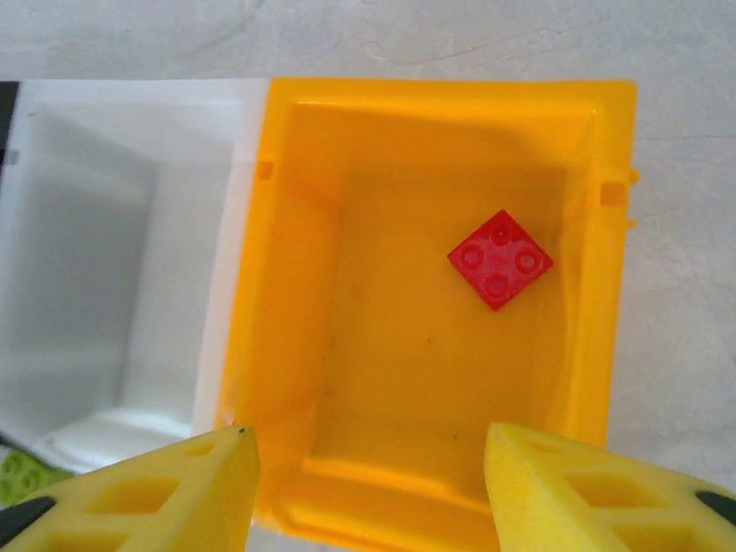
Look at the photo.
### depth of the white bin seen at <115, 230>
Give it in inches. No need to be exact. Digits only.
9

### i need the depth for the orange bin seen at <293, 230>
Give it in inches. No need to be exact. Digits only.
7

### I'm trying to tell which is farther from the camera, the spot at <381, 163> or the spot at <160, 388>.
spot at <160, 388>

### What's the camera's distance to the spot at <604, 476>? Give it in inches. No need to be exact. Digits only.
3

### Judging from the image, how far is the spot at <519, 56> from the orange bin seen at <293, 230>? Give it in inches. No need to be exact. Digits only.
6

